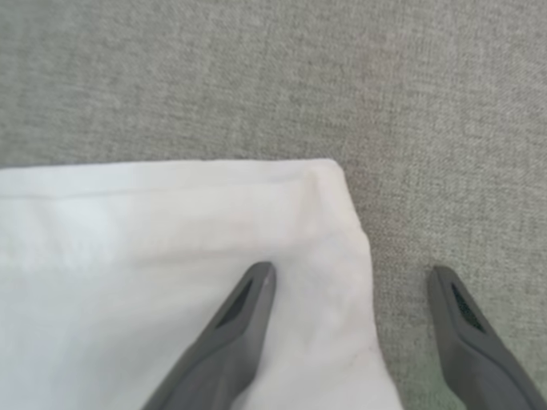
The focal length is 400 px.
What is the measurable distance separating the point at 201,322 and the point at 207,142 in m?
0.047

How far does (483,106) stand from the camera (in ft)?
0.364

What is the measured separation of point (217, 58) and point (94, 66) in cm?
3.3

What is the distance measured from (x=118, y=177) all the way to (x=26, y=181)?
0.84 inches

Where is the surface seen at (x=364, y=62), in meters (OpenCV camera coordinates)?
(0.027, -0.042, 0.114)

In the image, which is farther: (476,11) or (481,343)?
(476,11)

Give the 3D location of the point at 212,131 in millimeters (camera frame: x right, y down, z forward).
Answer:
(-16, -20, 113)

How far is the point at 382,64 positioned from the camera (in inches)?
4.48

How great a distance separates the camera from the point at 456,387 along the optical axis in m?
0.077

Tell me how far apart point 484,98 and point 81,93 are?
0.114 metres

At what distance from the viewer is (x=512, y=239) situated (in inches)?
4.16

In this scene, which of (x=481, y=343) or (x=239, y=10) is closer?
(x=481, y=343)

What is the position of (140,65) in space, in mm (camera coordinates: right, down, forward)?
(-35, -38, 117)

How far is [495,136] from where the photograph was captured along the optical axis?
4.31 inches

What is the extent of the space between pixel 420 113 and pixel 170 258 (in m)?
0.079

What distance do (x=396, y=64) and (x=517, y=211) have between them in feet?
0.188

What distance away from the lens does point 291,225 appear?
10.3cm

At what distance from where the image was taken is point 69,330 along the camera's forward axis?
0.100 metres

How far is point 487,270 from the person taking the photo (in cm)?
10.5

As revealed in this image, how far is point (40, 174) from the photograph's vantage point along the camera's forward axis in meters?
0.109
